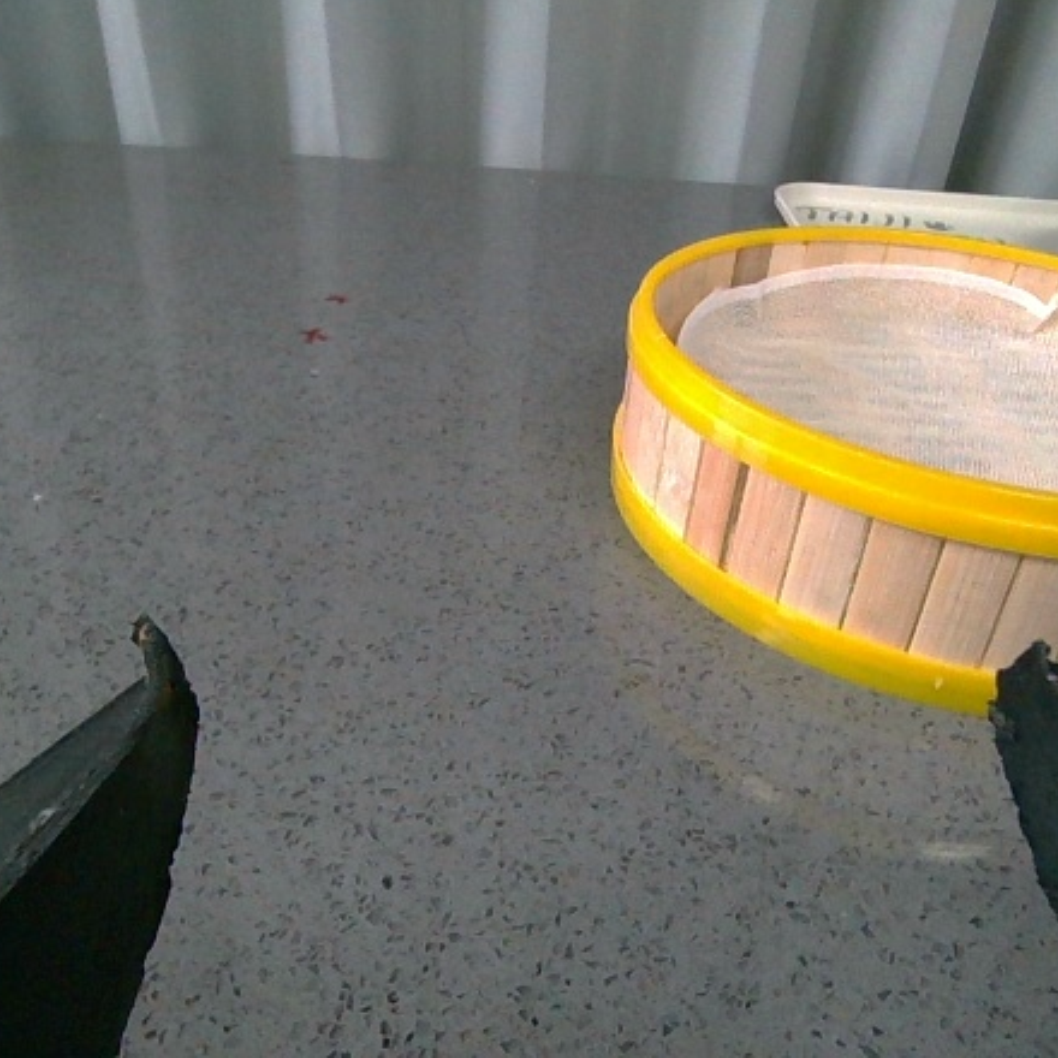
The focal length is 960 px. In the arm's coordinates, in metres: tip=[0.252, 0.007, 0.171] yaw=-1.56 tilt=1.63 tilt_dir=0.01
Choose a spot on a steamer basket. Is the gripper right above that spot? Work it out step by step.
Steamer basket: pixel (900, 575)
Going straight down, the gripper lands: below the picture
Gap right in the picture: about 0.095 m
Gap up in the picture: about 0.128 m
Picture right, in the arm's axes = (cos(yaw), sin(yaw)) = (cos(-1.56), sin(-1.56)) = (0.011, -1.000)
Picture up, in the arm's axes = (-sin(yaw), cos(yaw)) = (1.000, 0.011)
Move = gap right * picture right + gap up * picture up = 0.095 * (0.011, -1.000) + 0.128 * (1.000, 0.011) = (0.129, -0.094) m
Target = tip + move = (0.252, 0.007) + (0.129, -0.094) = (0.381, -0.087) m
Distance to move = sqrt(0.129^2 + (-0.094)^2) = 0.160 m
Lined up (within 0.02 m)? 0.160 >= 0.02, so no
